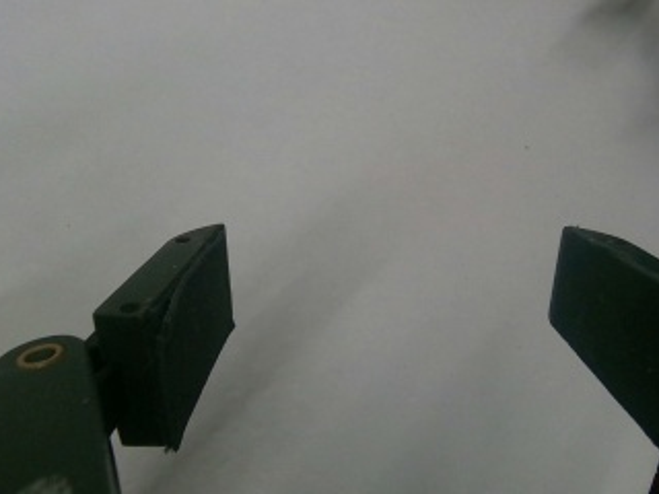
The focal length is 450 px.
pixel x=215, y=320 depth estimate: 9 centimeters.
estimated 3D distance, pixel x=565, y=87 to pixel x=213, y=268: 23 centimeters.
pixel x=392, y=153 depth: 19 centimeters.
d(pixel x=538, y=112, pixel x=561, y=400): 14 centimeters.
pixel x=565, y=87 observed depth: 24 centimeters.
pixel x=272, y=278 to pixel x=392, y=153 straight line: 8 centimeters.
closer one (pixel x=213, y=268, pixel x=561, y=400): Pixel x=213, y=268.
